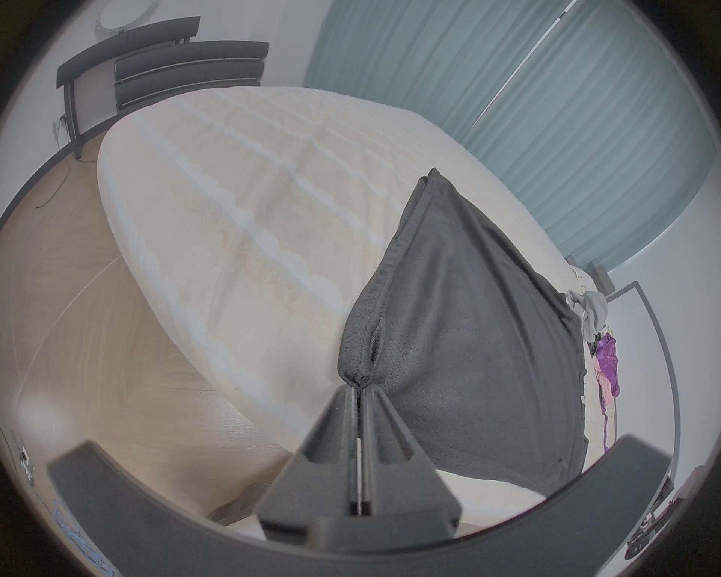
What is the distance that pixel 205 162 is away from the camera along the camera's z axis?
13.6cm

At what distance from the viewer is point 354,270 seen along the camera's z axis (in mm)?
151

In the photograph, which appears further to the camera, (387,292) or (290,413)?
(387,292)

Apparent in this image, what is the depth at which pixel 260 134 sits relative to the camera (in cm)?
18.7

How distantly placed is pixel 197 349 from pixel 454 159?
2.496 ft

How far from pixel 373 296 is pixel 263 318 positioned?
0.076 meters

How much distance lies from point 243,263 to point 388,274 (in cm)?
10.8

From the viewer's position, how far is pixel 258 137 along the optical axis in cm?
18.3

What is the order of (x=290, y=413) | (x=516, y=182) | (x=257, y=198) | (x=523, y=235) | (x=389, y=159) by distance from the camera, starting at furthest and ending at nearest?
1. (x=516, y=182)
2. (x=523, y=235)
3. (x=389, y=159)
4. (x=257, y=198)
5. (x=290, y=413)

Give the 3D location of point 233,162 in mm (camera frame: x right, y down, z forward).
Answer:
(-125, -124, 149)

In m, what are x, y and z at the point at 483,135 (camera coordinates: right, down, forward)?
(0.888, -1.103, 1.017)

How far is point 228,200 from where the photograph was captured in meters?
0.130

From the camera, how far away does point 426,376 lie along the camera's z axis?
0.132 meters

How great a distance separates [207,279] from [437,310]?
17.8 cm

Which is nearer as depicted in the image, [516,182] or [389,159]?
[389,159]

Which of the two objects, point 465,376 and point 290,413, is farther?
point 465,376

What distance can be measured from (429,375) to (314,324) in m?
0.092

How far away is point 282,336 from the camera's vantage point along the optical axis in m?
0.110

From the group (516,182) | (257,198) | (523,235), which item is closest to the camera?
(257,198)

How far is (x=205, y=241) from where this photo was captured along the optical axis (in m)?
0.112

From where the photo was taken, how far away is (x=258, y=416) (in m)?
0.100

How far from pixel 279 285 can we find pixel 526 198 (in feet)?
5.882

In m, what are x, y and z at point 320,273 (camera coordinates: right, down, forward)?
(-0.028, -0.011, 0.138)
